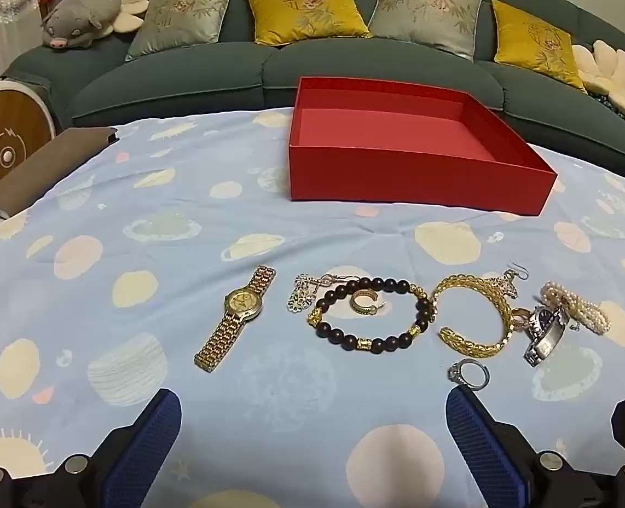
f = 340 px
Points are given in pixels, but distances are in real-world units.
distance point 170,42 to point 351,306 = 1351 mm.
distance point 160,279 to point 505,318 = 230 mm.
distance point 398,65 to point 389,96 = 551 mm.
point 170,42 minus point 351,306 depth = 858 mm.
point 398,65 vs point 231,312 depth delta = 655 mm.
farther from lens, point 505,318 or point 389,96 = Point 389,96.
